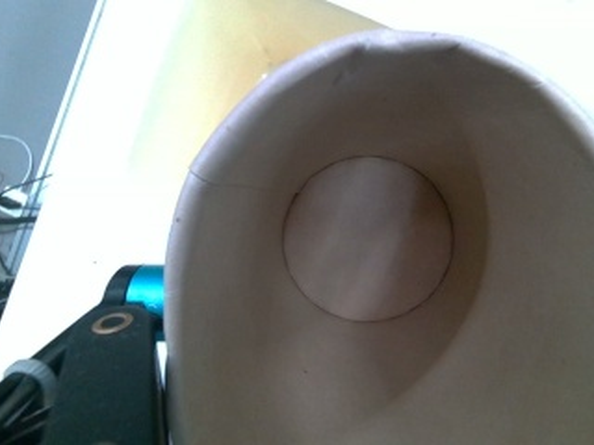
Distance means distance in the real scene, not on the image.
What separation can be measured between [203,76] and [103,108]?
0.18 metres

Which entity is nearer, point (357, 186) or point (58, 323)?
point (357, 186)

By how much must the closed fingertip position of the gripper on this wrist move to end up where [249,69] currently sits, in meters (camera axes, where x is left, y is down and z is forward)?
(0.061, -0.142, 0.246)

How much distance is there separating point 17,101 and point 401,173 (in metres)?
1.31

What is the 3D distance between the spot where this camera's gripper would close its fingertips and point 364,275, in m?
0.05

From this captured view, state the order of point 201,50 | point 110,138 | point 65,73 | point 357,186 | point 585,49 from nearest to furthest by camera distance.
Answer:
point 357,186 < point 201,50 < point 585,49 < point 110,138 < point 65,73

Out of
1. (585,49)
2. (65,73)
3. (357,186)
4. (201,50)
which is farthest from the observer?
(65,73)

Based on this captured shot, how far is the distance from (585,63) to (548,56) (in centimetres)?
3.2

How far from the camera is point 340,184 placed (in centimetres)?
15.7

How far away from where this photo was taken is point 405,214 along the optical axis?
0.15 meters

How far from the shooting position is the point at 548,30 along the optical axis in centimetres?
32.7

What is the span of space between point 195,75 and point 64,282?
11.26 inches

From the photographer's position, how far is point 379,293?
0.16 metres

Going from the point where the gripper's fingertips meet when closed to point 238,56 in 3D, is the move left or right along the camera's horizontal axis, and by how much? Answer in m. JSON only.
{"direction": "left", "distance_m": 0.066}

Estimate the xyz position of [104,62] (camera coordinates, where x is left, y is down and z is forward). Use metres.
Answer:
(0.193, -0.163, 0.425)

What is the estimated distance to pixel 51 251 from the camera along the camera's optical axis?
0.45 meters

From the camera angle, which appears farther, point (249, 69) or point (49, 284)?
point (49, 284)

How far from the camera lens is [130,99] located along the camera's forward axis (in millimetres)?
420

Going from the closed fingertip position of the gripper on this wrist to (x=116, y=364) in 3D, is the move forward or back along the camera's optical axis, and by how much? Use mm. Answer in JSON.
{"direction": "back", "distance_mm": 52}

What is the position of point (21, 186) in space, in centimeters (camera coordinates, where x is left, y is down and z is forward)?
(70.3, -9.3, 109.7)

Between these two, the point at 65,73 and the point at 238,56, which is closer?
the point at 238,56

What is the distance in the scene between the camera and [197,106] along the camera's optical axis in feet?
1.06

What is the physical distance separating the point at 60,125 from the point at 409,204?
1201 millimetres

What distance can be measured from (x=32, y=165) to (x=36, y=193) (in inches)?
3.23

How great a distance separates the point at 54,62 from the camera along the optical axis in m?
1.12

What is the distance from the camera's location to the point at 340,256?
0.16 m

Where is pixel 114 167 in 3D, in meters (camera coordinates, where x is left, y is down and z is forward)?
(0.185, -0.056, 0.427)
